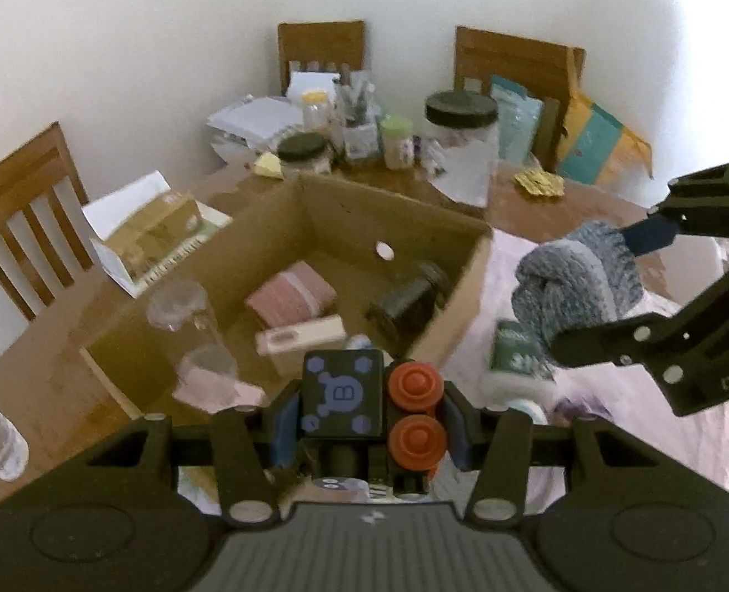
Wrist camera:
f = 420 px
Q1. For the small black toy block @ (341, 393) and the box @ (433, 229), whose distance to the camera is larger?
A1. Probably the box.

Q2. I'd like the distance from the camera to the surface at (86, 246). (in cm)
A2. It's roughly 103.2 centimetres from the lens.

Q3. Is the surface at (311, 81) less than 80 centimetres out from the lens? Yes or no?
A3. No.

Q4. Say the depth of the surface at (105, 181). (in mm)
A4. I'd estimate 1051 millimetres.

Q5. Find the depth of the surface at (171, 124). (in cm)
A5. I'd say 117.7 centimetres.

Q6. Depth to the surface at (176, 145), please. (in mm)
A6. Close to 1227 millimetres.

